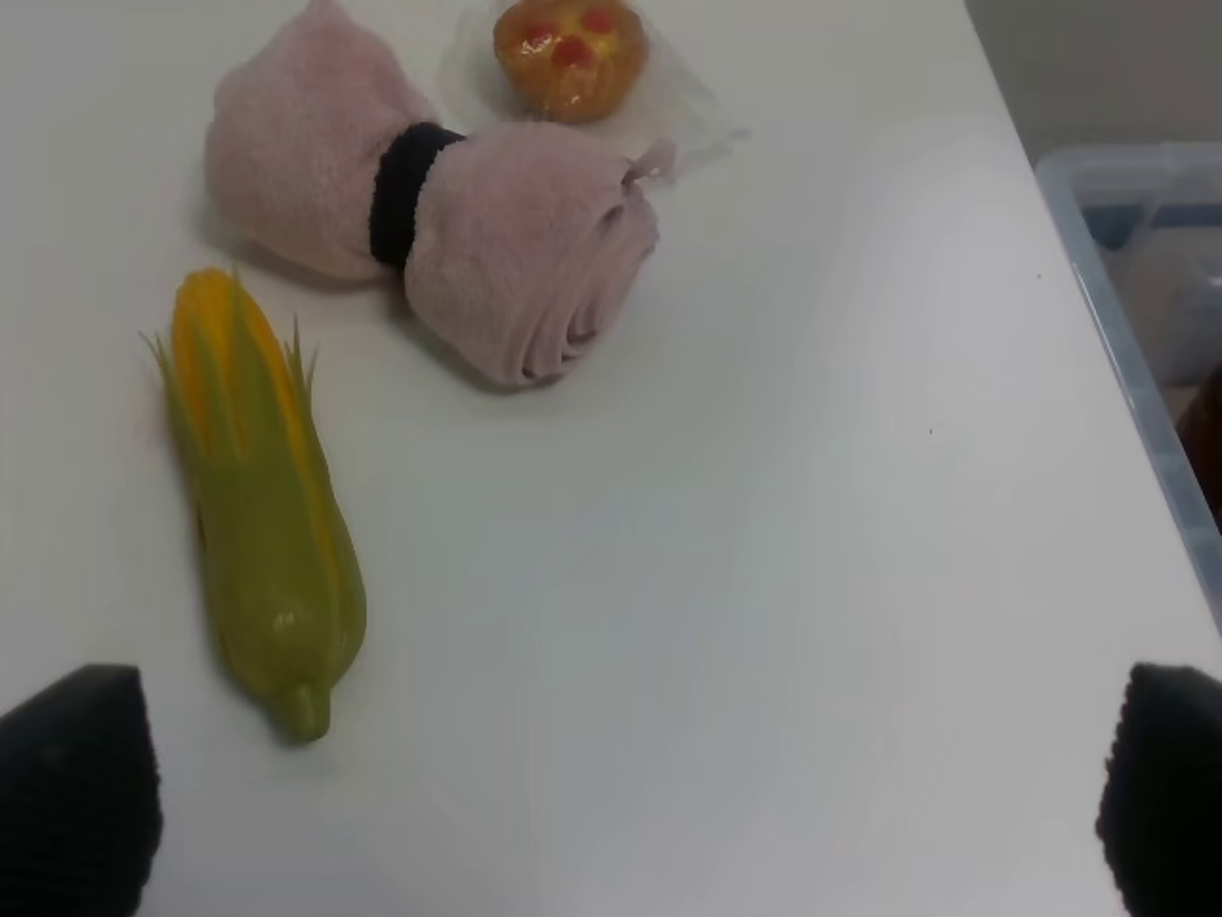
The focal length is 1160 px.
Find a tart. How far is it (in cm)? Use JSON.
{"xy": [569, 54], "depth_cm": 53.4}
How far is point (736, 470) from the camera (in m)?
0.453
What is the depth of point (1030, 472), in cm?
45.8
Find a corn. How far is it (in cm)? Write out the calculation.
Position in the image: (258, 501)
Endpoints: (196, 519), (332, 488)
Size in pixels = sqrt((332 - 196)^2 + (519 - 488)^2) = 139 px
True size ≈ 4.6 cm
Depth = focal length * true size / size in pixels = 1160 * 4.6 / 139 = 38.4 cm
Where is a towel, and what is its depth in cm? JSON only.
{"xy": [442, 213], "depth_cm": 43.3}
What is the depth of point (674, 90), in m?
0.585
